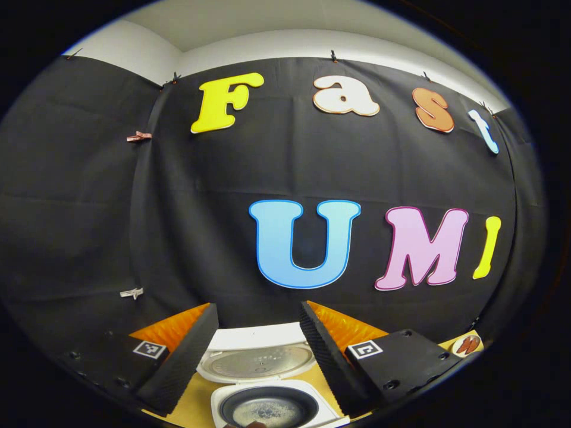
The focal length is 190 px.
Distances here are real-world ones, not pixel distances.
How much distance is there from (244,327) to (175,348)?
613 millimetres

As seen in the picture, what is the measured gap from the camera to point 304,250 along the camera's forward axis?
1.828ft

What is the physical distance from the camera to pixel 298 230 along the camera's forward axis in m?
0.56

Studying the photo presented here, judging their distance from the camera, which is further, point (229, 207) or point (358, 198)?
point (229, 207)

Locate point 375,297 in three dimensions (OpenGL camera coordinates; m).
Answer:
(0.301, -0.297, -0.511)

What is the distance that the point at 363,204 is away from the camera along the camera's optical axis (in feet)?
1.73

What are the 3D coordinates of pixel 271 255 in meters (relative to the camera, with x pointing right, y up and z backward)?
(-0.041, -0.144, -0.570)

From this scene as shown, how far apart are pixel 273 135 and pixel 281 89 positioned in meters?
0.25

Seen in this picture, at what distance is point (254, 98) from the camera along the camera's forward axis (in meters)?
0.59

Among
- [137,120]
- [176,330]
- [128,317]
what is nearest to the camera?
[176,330]

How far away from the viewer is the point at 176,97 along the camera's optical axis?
65.9 centimetres

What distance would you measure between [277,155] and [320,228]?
0.29 meters

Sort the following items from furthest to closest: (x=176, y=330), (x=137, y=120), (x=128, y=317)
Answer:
(x=137, y=120), (x=128, y=317), (x=176, y=330)

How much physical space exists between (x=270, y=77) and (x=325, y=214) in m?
0.66

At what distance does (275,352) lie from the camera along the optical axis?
0.727 ft

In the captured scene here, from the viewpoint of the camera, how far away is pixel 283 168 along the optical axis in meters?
0.57

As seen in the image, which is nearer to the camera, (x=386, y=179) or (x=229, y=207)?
(x=386, y=179)

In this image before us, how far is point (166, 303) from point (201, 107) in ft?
3.08

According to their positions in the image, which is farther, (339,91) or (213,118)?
(213,118)

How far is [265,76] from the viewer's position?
593mm

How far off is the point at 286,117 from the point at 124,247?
81.2 centimetres

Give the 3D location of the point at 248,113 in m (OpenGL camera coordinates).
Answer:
(-0.120, 0.415, -0.594)

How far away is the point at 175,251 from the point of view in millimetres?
602
